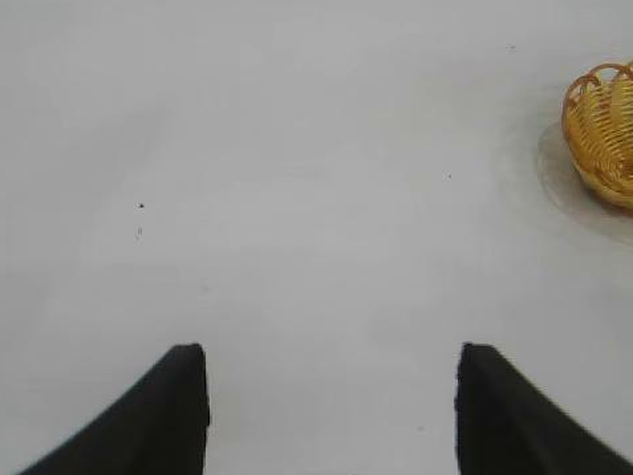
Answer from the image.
**How far back is the point at (8, 212) relative to the point at (234, 458), as seen by the camera in meters? Digits only.**
0.078

**Please tell me the depth of the basket @ (604, 150) as seen from the camera. Answer in meters. Digits only.**
0.416

**0.21 m — is the point at (532, 82) closer than that to the camera? Yes or no?**
no

**Range to the point at (454, 73) in meters? Digits only.**
0.485

**Need the closer of the point at (308, 236) and the point at (309, 105) to the camera.**
point at (308, 236)

**Depth estimate for the point at (388, 232), please. Answer in meters. Digits only.**
0.402

**Taking depth into account, what's the distance between the basket @ (604, 150) and the point at (454, 73) in meters? Digits only.**
0.122

